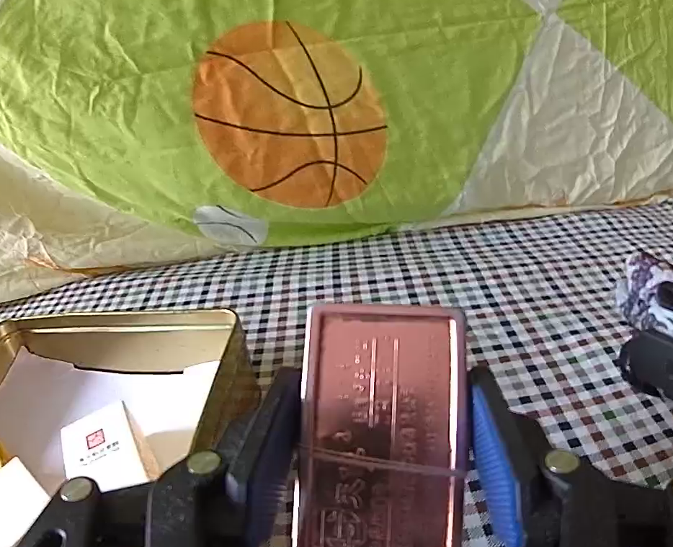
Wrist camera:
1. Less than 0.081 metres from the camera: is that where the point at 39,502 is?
no
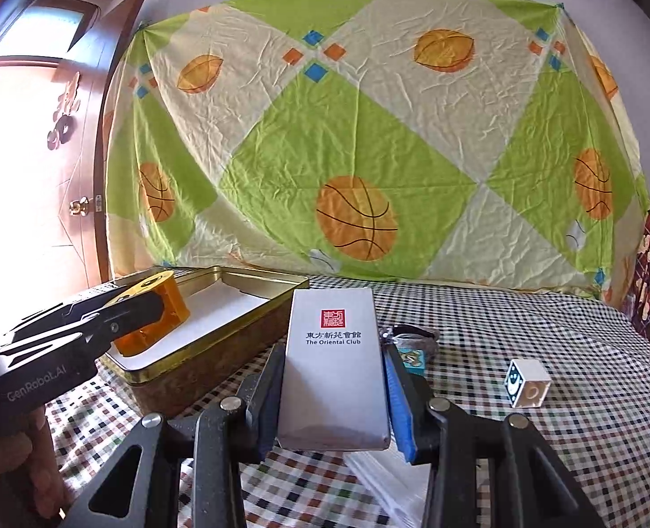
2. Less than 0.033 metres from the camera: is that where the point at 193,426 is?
no
